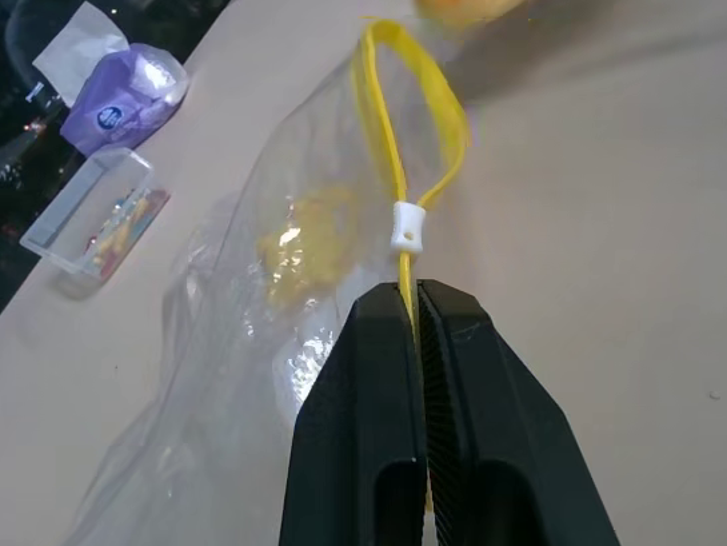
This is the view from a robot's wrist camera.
The surface at x=502, y=282 appears at a camera distance of 7 inches.
The surface at x=594, y=108 appears at a camera distance of 7 inches.
The surface at x=175, y=206 appears at a camera distance of 15 inches.
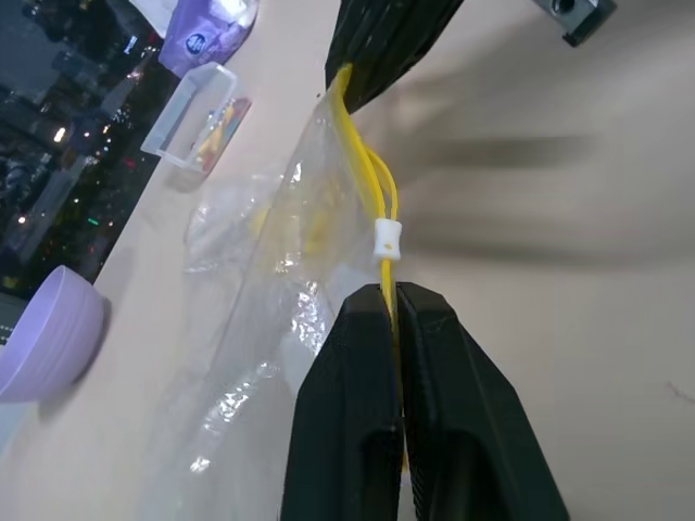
The white slider at x=387, y=238 appears at a camera distance of 4 inches.
The surface at x=416, y=52 appears at a camera distance of 5 inches.
The surface at x=263, y=141 appears at a camera distance of 13 inches.
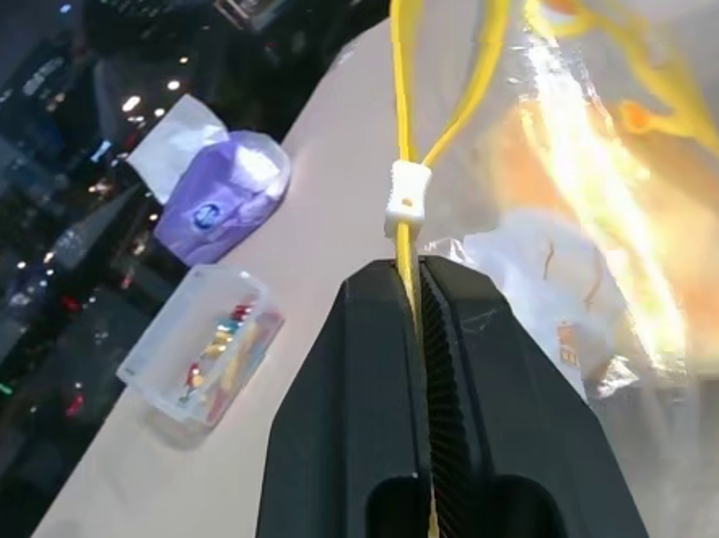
The small white slider at x=404, y=203 appears at a camera distance of 4 inches.
The surface at x=277, y=368 appears at a camera distance of 16 inches.
The surface at x=222, y=312 appears at a camera distance of 19 inches.
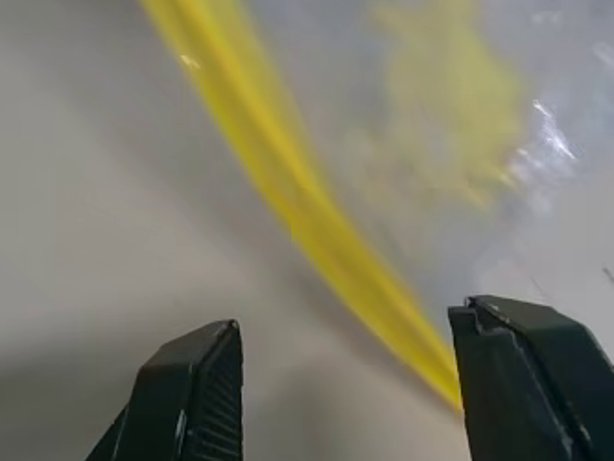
The surface at x=307, y=312 appears at a camera distance of 6 inches.
The surface at x=133, y=458 appears at a camera distance of 3 inches.
The surface at x=535, y=360 appears at a camera distance of 3 inches.
